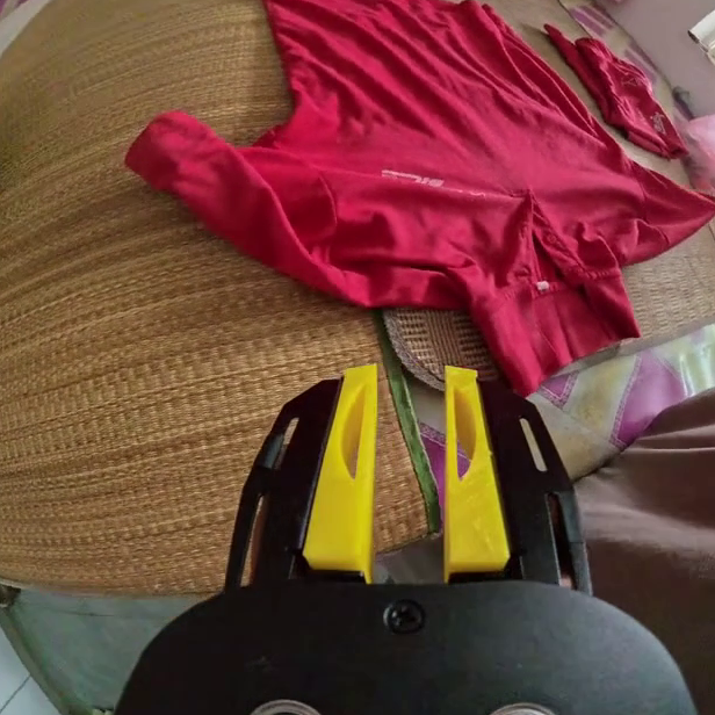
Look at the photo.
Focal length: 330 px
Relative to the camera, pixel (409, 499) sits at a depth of 29.3 centimetres.
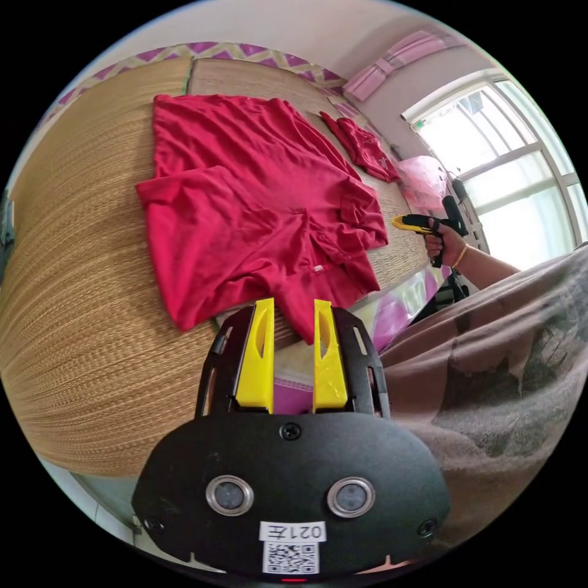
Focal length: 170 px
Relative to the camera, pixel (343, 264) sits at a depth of 37.7 centimetres.
